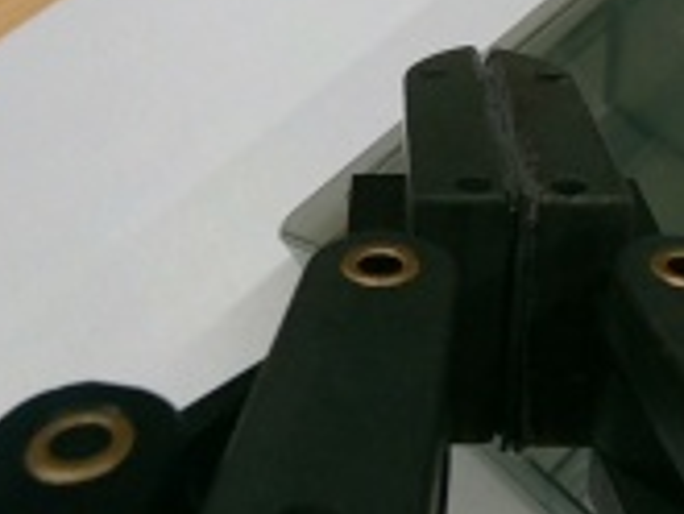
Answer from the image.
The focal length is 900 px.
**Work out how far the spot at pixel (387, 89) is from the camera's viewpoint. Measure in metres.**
0.264 m

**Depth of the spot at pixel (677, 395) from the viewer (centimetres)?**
6.6 cm

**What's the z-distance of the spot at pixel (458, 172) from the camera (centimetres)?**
8.9 cm

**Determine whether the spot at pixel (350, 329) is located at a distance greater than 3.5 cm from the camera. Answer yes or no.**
yes

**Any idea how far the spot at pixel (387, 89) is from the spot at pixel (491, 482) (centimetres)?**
11.9 cm

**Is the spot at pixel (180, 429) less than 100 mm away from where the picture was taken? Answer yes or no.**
yes

